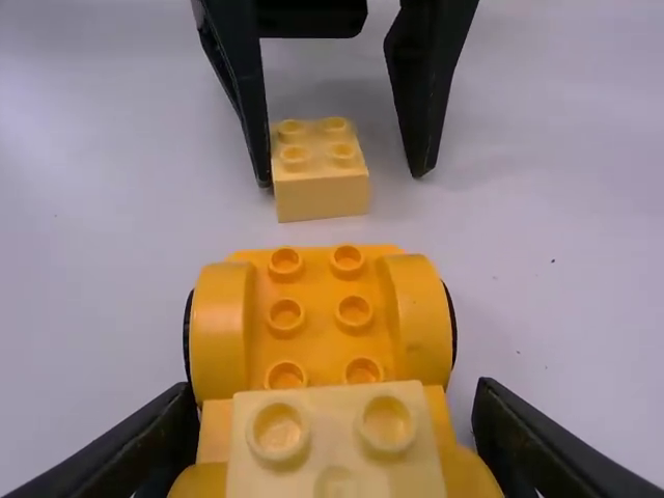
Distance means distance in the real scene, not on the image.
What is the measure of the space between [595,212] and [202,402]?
0.154 metres

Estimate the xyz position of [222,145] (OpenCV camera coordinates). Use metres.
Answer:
(-0.049, -0.048, 0.180)

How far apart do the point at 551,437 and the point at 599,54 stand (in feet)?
0.897

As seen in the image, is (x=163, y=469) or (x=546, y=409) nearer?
(x=163, y=469)

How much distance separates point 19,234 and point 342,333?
0.411ft

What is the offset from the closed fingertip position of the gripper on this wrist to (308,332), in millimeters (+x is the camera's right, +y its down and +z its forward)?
(-6, -16, 2)

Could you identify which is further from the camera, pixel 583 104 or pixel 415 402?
pixel 583 104

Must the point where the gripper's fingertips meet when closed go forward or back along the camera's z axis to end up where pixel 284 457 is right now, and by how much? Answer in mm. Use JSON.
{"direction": "back", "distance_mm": 36}

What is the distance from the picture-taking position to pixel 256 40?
129 mm

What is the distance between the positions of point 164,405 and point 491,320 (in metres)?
0.093

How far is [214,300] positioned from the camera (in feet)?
0.295

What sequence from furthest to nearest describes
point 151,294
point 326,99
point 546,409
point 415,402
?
point 326,99 → point 151,294 → point 546,409 → point 415,402

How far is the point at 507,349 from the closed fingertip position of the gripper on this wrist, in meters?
0.055

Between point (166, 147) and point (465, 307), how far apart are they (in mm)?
140

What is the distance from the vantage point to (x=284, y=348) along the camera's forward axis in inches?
3.68

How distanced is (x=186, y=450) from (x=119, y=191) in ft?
0.363

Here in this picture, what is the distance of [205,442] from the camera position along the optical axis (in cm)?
7.6

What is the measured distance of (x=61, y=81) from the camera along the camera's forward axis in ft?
0.707

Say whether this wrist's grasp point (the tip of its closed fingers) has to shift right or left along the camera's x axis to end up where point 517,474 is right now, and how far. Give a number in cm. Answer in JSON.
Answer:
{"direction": "right", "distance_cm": 3.5}

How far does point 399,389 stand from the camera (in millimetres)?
67

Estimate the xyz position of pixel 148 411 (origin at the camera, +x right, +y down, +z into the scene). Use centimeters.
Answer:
(-3.5, 3.0, 7.6)

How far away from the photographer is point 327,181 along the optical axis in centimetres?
13.8

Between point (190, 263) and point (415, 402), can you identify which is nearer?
point (415, 402)

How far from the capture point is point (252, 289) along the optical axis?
0.101 m

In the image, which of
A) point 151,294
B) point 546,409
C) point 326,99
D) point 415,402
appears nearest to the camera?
point 415,402

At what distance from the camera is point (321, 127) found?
15.3 cm

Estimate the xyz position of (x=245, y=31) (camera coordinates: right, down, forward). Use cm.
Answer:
(-2.8, -7.0, 12.7)
